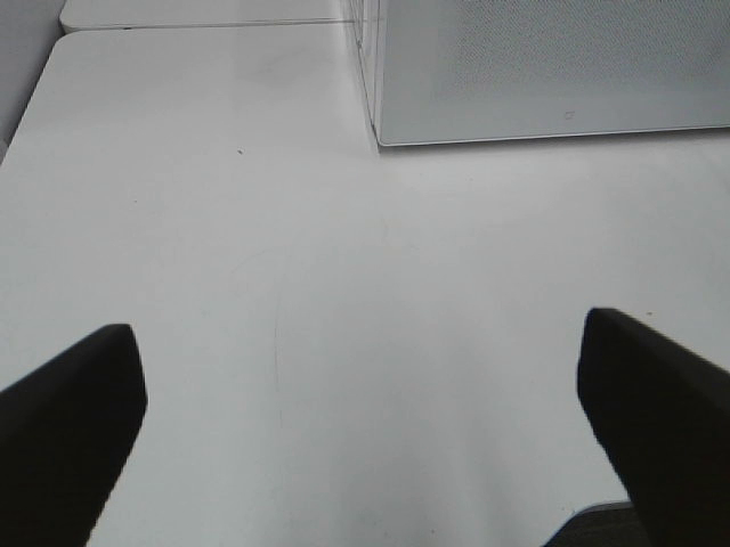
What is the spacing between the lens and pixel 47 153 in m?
0.54

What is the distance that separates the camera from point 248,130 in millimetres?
561

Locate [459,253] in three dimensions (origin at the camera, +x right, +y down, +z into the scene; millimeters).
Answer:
(80, 4, 465)

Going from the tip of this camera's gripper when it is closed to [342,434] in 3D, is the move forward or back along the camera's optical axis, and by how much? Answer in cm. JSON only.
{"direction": "forward", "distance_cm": 24.6}

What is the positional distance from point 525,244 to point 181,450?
12.00 inches

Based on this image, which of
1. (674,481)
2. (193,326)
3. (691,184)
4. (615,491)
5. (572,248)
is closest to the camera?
(674,481)

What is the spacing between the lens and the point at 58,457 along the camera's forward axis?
3.58 inches

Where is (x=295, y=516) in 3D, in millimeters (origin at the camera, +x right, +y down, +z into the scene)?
(-39, 159, 335)

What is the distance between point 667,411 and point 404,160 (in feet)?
1.50

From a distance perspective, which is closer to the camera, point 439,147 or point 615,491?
point 615,491

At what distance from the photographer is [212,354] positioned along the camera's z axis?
0.40 m

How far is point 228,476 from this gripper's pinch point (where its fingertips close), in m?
0.27

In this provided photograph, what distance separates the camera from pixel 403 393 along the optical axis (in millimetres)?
385

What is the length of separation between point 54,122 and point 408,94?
0.36 m

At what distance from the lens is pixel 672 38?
471mm

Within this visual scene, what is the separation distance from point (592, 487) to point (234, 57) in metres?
0.55

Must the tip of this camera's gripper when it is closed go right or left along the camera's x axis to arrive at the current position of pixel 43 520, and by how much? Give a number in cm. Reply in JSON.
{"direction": "left", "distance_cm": 4.8}

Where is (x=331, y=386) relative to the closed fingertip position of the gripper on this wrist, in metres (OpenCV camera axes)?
(-0.022, 0.064, 0.267)

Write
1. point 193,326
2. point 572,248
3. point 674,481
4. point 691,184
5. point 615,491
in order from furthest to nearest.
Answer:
point 691,184 > point 572,248 > point 193,326 > point 615,491 > point 674,481

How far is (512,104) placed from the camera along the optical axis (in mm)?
504

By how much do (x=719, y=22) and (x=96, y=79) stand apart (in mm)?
597

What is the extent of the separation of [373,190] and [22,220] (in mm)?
301

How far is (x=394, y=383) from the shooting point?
1.279 feet

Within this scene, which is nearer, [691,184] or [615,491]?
[615,491]

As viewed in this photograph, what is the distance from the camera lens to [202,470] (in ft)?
1.15

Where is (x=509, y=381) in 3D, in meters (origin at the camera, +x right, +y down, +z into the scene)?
(0.102, 0.092, 0.392)

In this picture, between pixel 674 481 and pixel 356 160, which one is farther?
pixel 356 160
